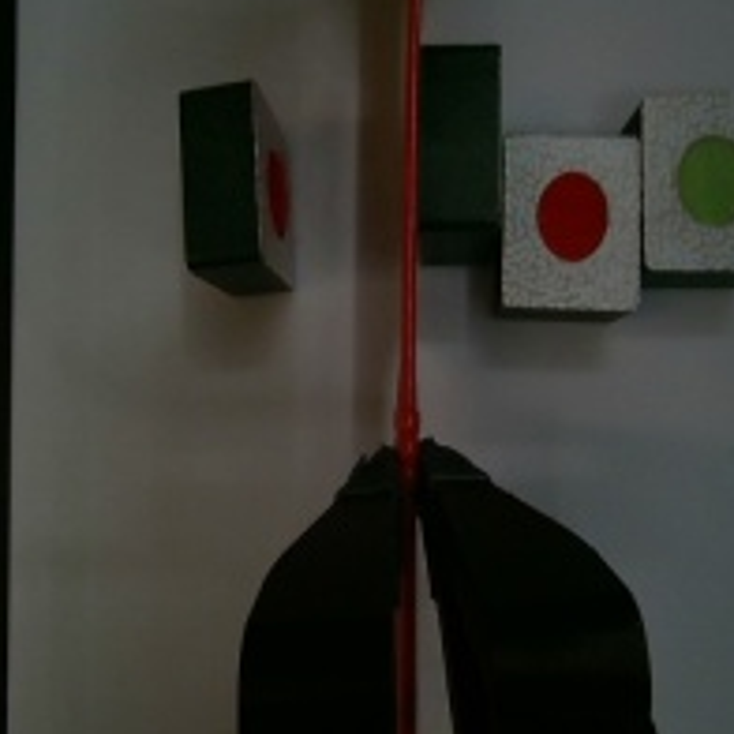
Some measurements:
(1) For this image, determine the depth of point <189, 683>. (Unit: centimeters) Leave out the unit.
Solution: 16.5
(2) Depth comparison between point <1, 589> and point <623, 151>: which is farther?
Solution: point <1, 589>
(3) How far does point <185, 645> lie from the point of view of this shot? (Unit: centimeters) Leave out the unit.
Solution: 16.6
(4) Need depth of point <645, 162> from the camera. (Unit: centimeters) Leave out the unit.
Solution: 14.1
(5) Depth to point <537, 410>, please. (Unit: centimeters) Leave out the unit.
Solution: 15.8
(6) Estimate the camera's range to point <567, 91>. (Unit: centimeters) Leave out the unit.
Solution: 16.2
